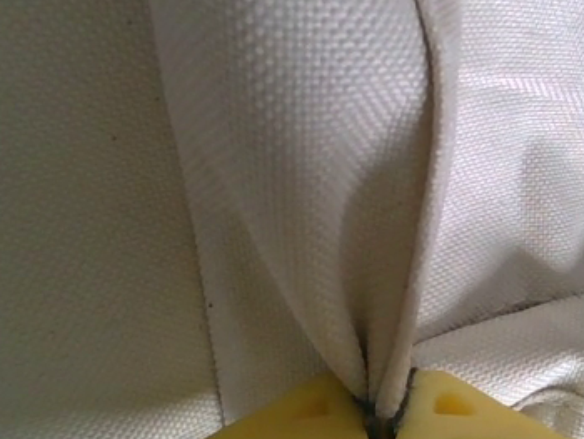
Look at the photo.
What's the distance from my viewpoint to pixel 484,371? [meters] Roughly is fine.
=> Roughly 0.12 metres
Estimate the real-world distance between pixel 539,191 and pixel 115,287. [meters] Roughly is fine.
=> Roughly 0.09 metres
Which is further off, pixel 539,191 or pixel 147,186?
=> Pixel 539,191
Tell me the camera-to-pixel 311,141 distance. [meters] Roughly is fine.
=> Roughly 0.08 metres
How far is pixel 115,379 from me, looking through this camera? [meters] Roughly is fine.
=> Roughly 0.11 metres
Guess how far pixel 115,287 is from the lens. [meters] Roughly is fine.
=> Roughly 0.11 metres
